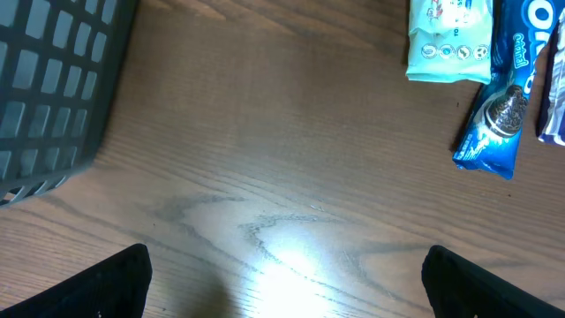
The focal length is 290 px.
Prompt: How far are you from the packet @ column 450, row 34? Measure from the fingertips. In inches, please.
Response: around 10.5 inches

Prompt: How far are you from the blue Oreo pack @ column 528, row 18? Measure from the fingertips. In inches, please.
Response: around 11.8 inches

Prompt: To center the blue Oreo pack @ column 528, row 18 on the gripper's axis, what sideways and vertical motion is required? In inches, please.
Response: right 8.3 inches and up 2.9 inches

